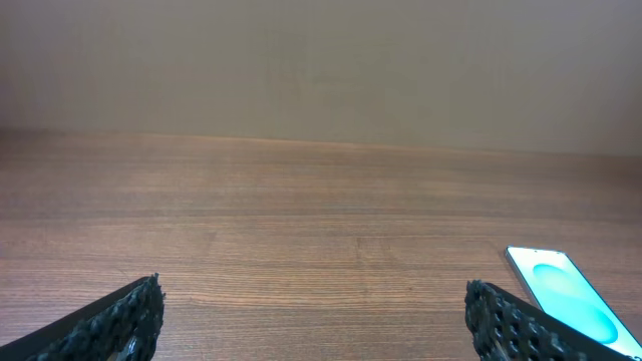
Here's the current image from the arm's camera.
Question: how far sideways is the phone from the tool tip
Give it in inches. Count right as positive.
Answer: 9.7

Question: If the hand keeps moving straight where it points, how far until the fingertips are level with the phone (inches)?
Answer: 6.9

